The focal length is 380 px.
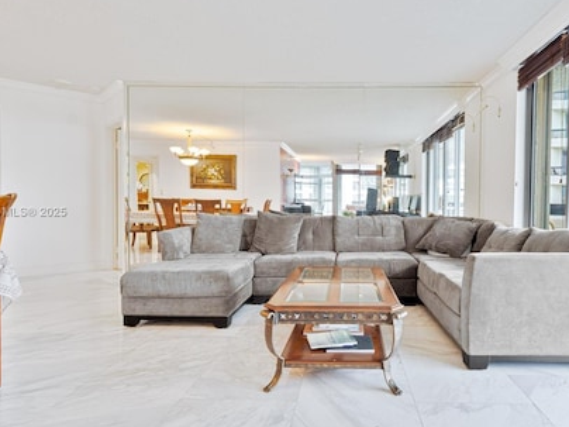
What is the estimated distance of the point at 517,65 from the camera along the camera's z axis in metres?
3.37

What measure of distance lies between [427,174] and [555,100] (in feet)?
9.10

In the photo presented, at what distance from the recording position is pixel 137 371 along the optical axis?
2333 mm

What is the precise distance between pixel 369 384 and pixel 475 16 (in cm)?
274

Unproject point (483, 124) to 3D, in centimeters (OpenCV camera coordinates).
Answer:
(242, -107, 426)

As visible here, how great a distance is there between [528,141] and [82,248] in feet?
18.8

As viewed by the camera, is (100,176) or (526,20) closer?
(526,20)

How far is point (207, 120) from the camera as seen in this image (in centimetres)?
530

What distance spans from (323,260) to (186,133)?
119 inches

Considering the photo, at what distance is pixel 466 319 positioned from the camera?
6.86 feet

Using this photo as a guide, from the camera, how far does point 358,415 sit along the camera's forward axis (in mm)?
1709

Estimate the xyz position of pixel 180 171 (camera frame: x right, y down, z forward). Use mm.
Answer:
(-1408, -599, 5604)

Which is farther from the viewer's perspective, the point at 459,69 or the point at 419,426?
the point at 459,69

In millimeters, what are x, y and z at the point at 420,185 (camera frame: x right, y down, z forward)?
(2122, -436, 5588)

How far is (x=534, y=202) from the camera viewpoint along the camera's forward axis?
3.40 meters

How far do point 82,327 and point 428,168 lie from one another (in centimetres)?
492

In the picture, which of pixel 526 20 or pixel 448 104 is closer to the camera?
pixel 526 20

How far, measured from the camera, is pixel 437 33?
302cm

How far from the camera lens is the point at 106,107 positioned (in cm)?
566

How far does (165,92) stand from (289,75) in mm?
1612

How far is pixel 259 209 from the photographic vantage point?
5.18 metres

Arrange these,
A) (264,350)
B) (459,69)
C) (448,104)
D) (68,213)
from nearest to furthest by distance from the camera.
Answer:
(264,350), (459,69), (448,104), (68,213)

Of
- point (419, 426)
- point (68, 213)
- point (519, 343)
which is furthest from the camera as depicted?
point (68, 213)
